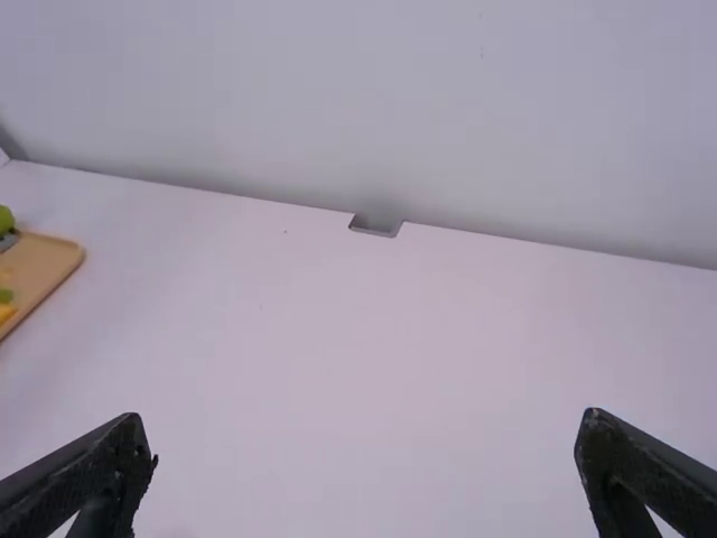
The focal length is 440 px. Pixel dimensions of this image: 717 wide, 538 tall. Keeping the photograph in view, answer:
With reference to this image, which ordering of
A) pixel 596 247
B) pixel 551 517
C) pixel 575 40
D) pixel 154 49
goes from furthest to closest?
pixel 154 49 → pixel 596 247 → pixel 575 40 → pixel 551 517

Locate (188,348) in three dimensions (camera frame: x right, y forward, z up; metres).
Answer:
(-0.181, 0.463, -0.078)

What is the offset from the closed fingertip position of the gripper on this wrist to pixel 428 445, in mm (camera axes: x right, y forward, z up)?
(56, 265, -106)

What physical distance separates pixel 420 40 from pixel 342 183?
0.685ft

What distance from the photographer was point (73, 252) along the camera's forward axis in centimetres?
59.0

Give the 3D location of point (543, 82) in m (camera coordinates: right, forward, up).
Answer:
(0.165, 0.392, 0.172)

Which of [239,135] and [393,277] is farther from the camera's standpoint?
[239,135]

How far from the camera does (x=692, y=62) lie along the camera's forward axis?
337 mm

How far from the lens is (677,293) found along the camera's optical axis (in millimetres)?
419

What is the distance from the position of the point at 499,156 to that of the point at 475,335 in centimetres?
19.1

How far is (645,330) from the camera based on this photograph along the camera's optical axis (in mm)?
398

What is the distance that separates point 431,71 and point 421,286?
0.708 ft

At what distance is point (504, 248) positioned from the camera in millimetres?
492

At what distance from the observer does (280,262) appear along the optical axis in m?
0.528

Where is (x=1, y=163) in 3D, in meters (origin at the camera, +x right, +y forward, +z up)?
(-0.666, 0.809, 0.207)

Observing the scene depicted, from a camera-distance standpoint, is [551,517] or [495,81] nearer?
[551,517]

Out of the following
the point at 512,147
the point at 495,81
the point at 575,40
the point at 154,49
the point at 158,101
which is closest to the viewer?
the point at 575,40

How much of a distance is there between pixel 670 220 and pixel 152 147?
0.687m

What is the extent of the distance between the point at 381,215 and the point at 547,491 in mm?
366

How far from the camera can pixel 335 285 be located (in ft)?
1.613

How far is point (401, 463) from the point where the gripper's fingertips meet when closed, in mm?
286

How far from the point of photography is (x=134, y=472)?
0.295 feet

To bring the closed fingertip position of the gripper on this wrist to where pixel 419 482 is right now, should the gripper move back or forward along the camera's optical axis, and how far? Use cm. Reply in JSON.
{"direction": "forward", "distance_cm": 24.7}

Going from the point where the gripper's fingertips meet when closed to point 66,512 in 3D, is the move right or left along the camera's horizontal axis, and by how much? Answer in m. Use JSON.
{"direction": "left", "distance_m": 0.048}

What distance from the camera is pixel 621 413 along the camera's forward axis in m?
0.353

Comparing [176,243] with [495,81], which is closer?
[495,81]

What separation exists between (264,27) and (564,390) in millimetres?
461
